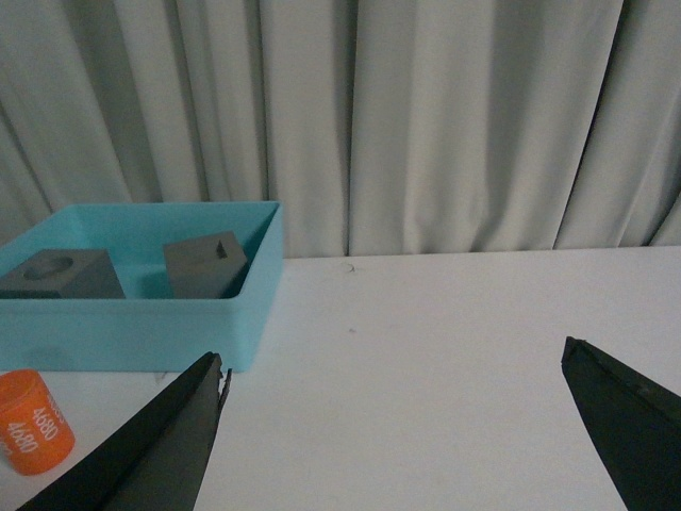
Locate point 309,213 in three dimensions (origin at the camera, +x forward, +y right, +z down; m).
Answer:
(0.617, -0.047, -0.068)

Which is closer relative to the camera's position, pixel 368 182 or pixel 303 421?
pixel 303 421

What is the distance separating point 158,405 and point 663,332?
583 millimetres

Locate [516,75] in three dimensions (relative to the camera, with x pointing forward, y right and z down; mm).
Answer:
(515, 215, -227)

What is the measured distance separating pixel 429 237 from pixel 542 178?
6.98 inches

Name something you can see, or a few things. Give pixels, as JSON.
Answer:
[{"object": "box", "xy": [139, 320]}]

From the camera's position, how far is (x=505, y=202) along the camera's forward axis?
0.608m

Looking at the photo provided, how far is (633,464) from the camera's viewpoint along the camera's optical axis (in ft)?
0.262

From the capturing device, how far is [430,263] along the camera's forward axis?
635 mm

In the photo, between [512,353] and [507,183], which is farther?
[507,183]

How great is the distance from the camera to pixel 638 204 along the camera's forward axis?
611 millimetres

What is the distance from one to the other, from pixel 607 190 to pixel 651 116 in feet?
0.343

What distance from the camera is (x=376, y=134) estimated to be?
21.50 inches

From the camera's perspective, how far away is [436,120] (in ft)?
1.797

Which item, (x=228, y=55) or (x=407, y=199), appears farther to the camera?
(x=407, y=199)

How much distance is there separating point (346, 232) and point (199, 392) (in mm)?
571

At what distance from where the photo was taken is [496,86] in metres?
0.528

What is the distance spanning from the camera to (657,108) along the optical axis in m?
0.515
